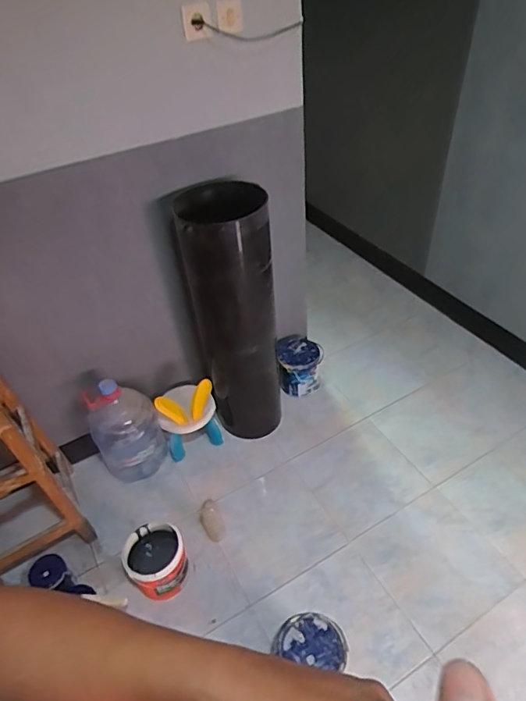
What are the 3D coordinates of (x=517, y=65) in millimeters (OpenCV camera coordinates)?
(838, -935, 1566)

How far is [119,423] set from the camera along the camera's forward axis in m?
1.724

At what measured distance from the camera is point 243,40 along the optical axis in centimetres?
129.8

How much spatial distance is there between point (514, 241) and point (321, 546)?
1.407 meters

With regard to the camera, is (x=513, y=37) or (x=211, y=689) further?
(x=513, y=37)

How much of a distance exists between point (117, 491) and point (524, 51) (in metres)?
2.120

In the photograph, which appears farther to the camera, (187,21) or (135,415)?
(135,415)

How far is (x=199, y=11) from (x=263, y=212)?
1.584 feet

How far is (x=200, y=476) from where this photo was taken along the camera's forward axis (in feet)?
6.219

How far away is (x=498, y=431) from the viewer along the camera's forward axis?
6.236ft

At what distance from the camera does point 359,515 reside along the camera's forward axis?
5.726 feet

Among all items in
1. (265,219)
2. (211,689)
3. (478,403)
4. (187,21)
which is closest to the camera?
(211,689)

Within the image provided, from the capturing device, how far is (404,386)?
2108mm

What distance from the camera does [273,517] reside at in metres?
1.725

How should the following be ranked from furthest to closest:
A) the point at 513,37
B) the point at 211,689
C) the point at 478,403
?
1. the point at 478,403
2. the point at 513,37
3. the point at 211,689

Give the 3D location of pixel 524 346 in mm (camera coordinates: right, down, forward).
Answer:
(1133, -19, 2067)

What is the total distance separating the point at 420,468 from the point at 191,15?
1601 millimetres

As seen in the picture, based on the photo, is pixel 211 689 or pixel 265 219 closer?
pixel 211 689

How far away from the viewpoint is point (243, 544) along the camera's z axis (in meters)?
1.678

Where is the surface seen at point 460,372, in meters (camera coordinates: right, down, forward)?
(0.868, 0.098, 2.098)

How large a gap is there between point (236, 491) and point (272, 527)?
0.675ft

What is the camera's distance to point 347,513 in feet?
5.750

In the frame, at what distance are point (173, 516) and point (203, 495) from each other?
0.134 meters
